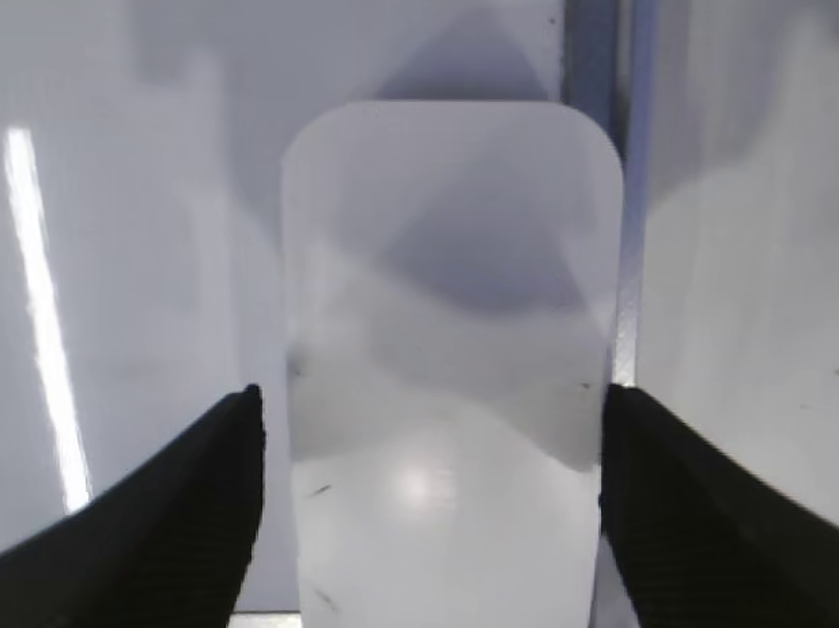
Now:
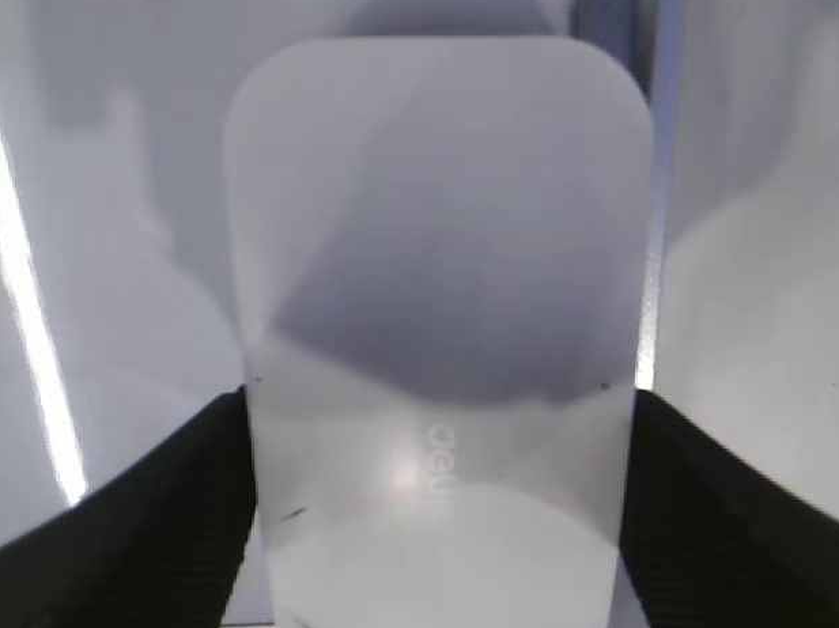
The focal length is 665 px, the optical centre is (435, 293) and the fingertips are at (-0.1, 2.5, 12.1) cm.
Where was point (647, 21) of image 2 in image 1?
[624, 91]
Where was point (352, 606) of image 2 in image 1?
[367, 580]
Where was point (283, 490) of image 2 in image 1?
[312, 468]
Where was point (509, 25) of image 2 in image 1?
[510, 88]
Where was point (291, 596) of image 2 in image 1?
[313, 567]
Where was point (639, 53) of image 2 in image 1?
[617, 115]
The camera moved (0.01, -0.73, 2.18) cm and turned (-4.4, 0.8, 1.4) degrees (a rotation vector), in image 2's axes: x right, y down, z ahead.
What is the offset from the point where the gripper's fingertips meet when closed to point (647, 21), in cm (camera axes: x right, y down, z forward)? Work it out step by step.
In image 1: (624, 91)
Lens distortion: small
Without the rotation = (624, 91) rotated by (4.4, -0.8, -1.4) degrees = (613, 30)
Parallax in x = 613 − 647 = -34 px
Pixels from centre = 613 − 435 = 178 px
Depth = (focal length × move right − pixels from centre × move ahead) / parallax = (665 × 0.01 − 178 × 2.18) / (-34) = (6.65 − 388.04) / (-34) = -381.39 / (-34) = 11.2 cm
Right of the camera = (x − centre x) × depth / focal length = (647 − 435) × 11.2 / 665 = 3.6 cm
Down from the camera = (y − centre y) × depth / focal length = (21 − 293) × 11.2 / 665 = -4.6 cm
From the fingertips = (right, down, depth) − fingertips = (3.6, -4.6, 11.2) − (-0.1, 2.5, 12.1) = (3.7, -7.1, -0.9) cm
Is that point where the fingertips would close? no
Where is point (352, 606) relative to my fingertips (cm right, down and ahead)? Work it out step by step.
In image 1: (367, 580)
Lens distortion: small
Without the rotation = (367, 580) rotated by (4.4, -0.8, -1.4) degrees = (366, 523)
Parallax in y = 523 − 606 = -83 px
Pixels from centre = 523 − 293 = 230 px
Depth = (focal length × move down − pixels from centre × move ahead) / parallax = (665 × (-0.73) − 230 × 2.18) / (-83) = (-485.45 − 501.4) / (-83) = -986.85 / (-83) = 11.9 cm
Right of the camera = (x − centre x) × depth / focal length = (352 − 435) × 11.9 / 665 = -1.5 cm
Down from the camera = (y − centre y) × depth / focal length = (606 − 293) × 11.9 / 665 = 5.6 cm
From the fingertips = (right, down, depth) − fingertips = (-1.5, 5.6, 11.9) − (-0.1, 2.5, 12.1) = (-1.4, 3.1, -0.2) cm
Is that point where the fingertips would close? no
